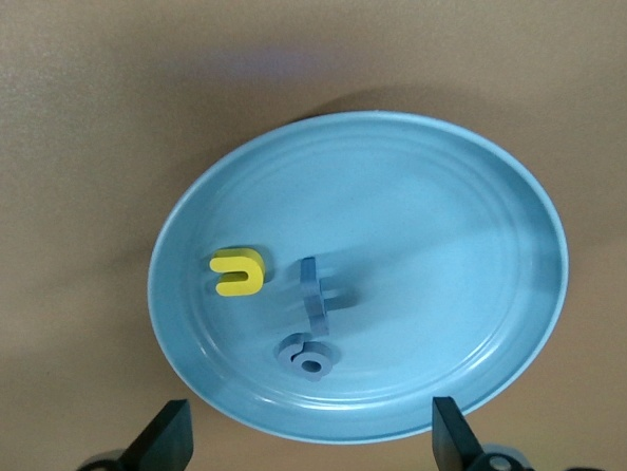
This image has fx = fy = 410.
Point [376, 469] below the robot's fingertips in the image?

Yes.

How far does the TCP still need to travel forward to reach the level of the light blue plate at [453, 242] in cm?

4.3 cm.

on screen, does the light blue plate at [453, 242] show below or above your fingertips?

Above.

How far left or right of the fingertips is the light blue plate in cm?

6.7 cm right.

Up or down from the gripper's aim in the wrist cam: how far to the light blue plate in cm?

6.1 cm up.

